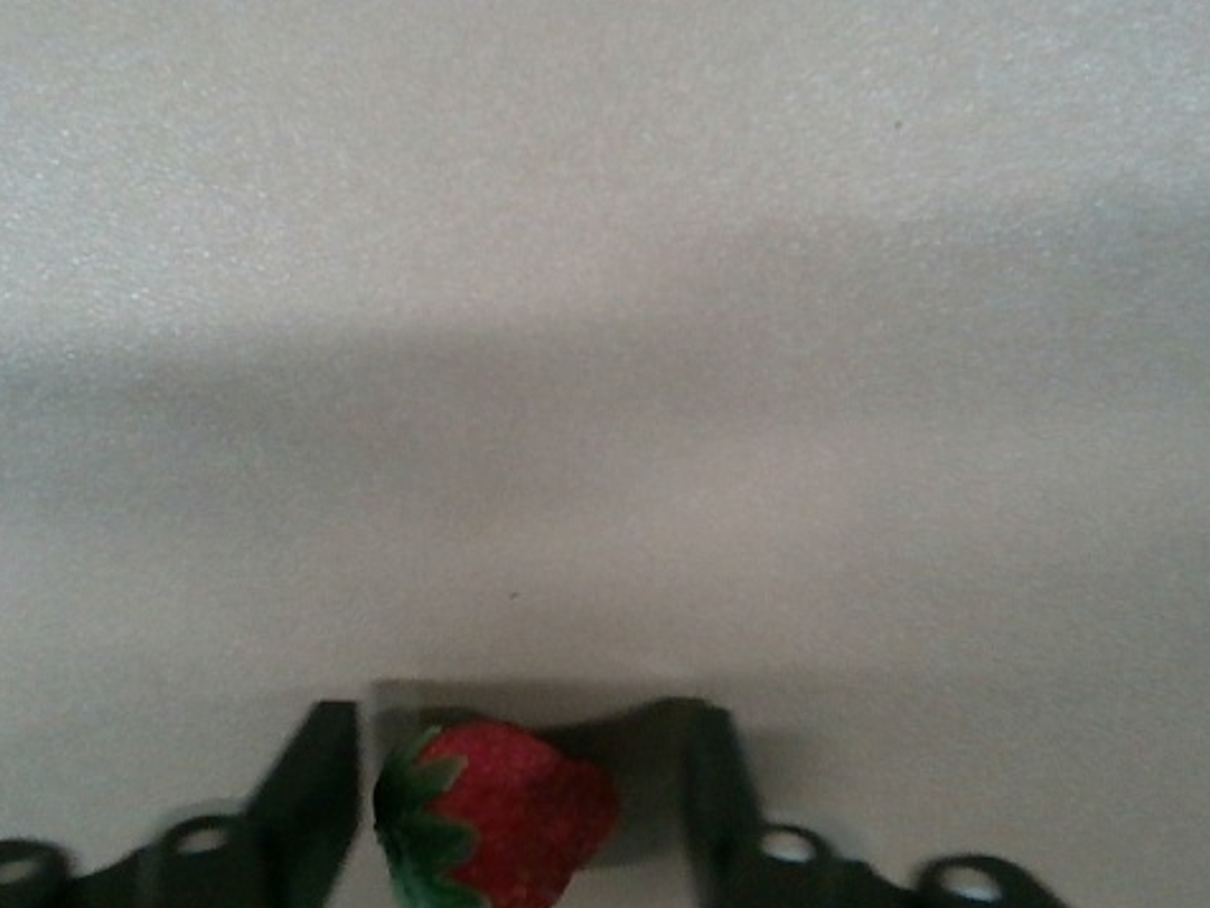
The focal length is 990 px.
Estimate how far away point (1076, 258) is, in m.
0.140
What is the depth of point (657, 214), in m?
0.143
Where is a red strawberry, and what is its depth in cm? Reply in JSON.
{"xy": [491, 817], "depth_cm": 13.6}
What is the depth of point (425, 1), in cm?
14.0
